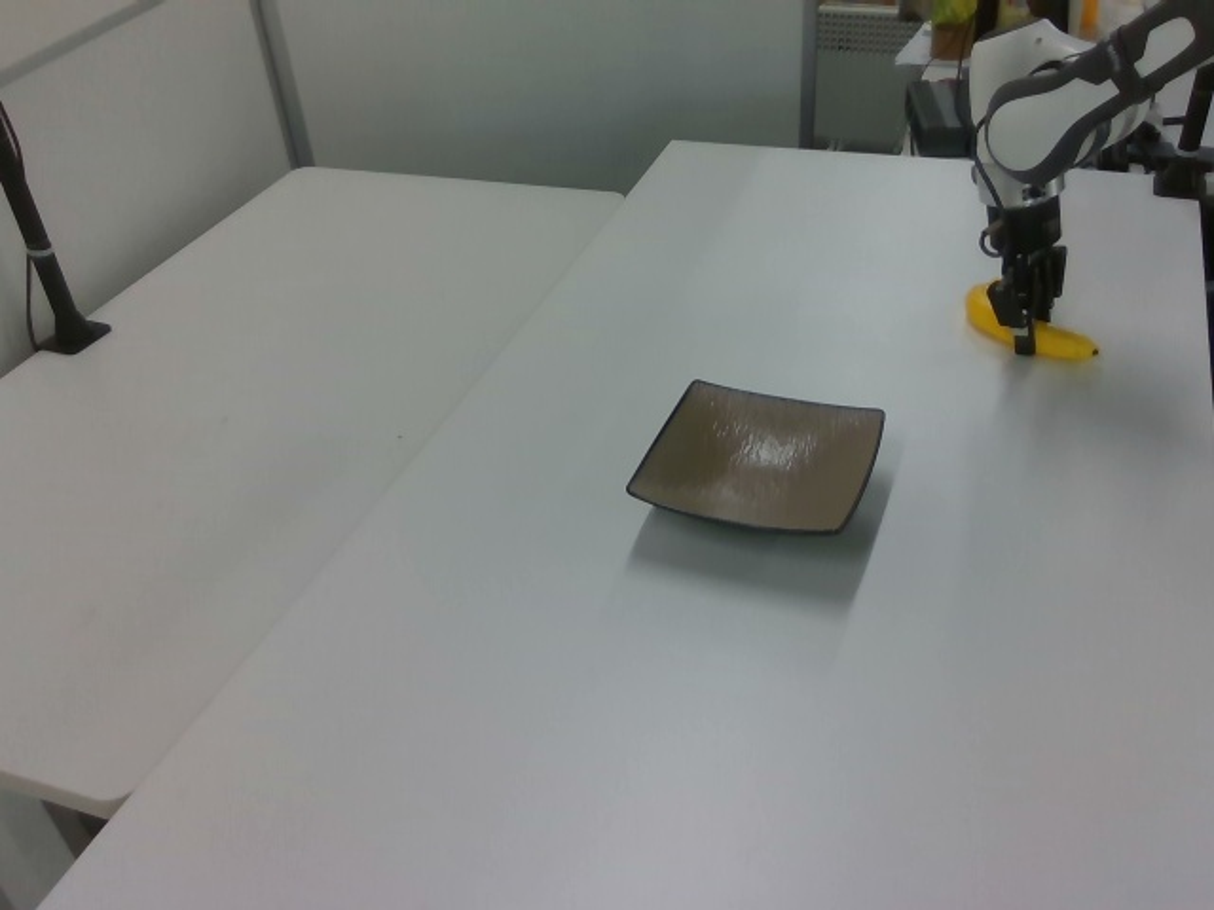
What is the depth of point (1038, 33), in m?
1.156
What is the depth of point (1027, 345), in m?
1.318
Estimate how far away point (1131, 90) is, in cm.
100.9
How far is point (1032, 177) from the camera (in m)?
1.112
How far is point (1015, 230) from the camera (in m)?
1.252
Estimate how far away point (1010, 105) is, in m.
1.089
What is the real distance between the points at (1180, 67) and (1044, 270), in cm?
34.6
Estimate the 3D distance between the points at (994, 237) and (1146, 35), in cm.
32.0
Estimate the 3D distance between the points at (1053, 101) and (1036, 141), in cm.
3.8
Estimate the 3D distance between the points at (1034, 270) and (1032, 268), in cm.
0.3
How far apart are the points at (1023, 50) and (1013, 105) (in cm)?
11.4
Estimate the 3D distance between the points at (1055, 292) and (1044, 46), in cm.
29.8
